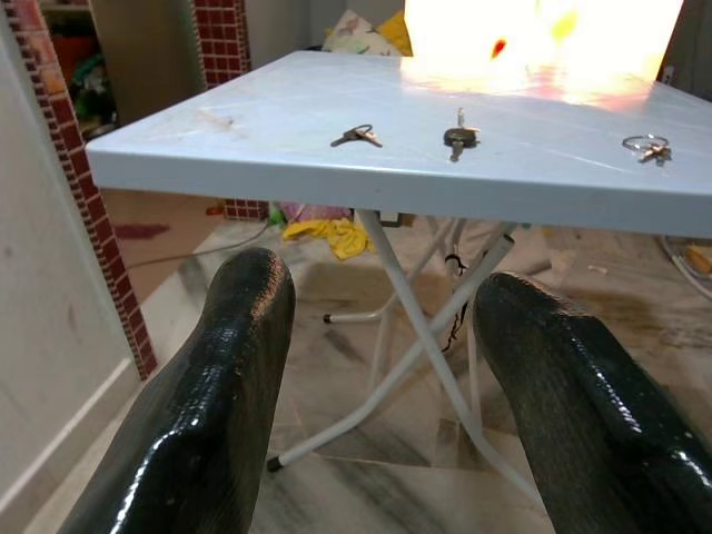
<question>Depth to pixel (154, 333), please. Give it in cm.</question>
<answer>132.9</answer>
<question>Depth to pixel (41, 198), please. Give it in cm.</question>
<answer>85.8</answer>
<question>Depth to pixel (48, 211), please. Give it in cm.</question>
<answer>87.3</answer>
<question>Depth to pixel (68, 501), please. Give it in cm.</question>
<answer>90.7</answer>
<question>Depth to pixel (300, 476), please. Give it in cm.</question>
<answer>95.0</answer>
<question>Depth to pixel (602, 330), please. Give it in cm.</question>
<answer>7.1</answer>
